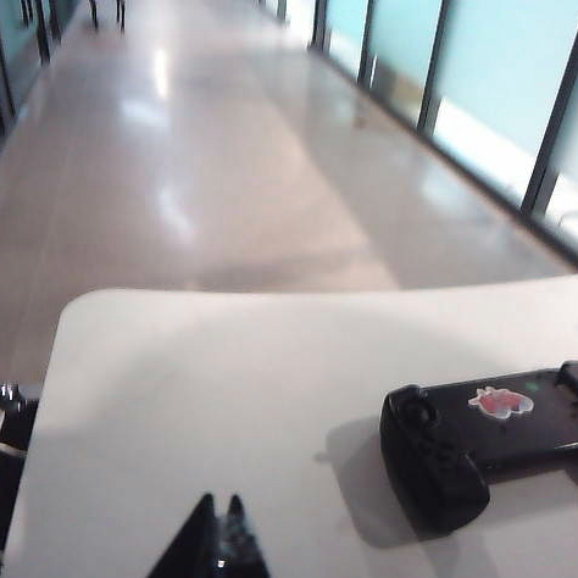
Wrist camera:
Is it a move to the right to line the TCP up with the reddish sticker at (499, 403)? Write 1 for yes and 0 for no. 1
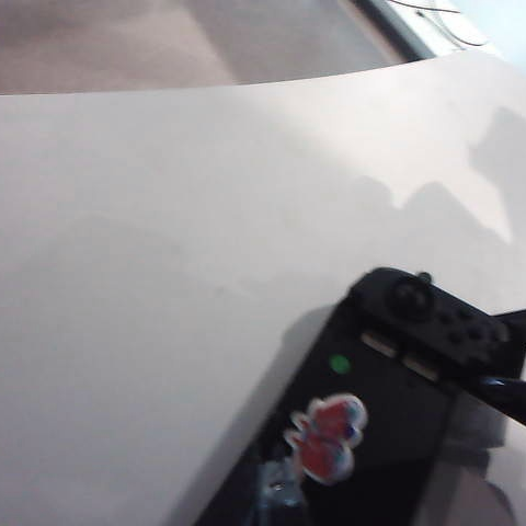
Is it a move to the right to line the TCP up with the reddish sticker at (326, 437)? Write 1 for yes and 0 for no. 1
